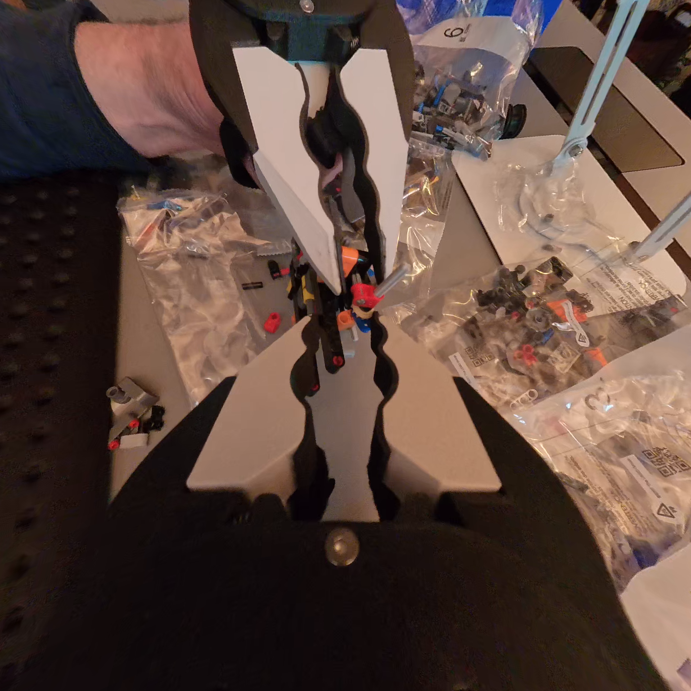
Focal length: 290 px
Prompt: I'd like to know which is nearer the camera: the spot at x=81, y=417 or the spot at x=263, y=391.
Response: the spot at x=263, y=391

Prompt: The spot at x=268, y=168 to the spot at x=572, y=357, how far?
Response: 246 mm

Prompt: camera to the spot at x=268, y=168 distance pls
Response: 118 mm

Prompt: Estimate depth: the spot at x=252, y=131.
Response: 115 mm

